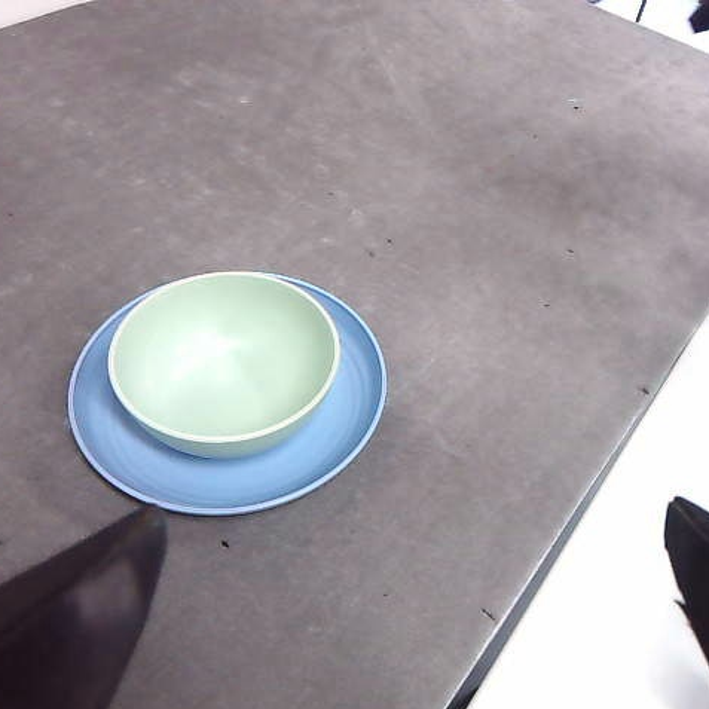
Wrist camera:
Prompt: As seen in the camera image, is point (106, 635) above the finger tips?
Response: No.

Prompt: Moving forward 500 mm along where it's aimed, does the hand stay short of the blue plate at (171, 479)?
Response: No

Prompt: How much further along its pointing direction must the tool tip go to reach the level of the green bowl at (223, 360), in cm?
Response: Depth-wise, along the approach, the green bowl at (223, 360) lies in front of the fingers by 35.0 cm.

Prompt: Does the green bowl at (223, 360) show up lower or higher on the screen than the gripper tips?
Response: In the picture, the green bowl at (223, 360) appears higher than the gripper tips.

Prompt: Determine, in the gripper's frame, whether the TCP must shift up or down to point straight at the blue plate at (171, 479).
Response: For pointing at the blue plate at (171, 479), the required vertical shift in the gripper's own frame is down.

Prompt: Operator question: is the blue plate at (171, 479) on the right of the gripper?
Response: No

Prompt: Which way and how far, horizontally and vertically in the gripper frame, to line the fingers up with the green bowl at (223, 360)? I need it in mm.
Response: The in-plane displacement from the gripper axis to the green bowl at (223, 360) amounts to 141 mm left and 101 mm down.

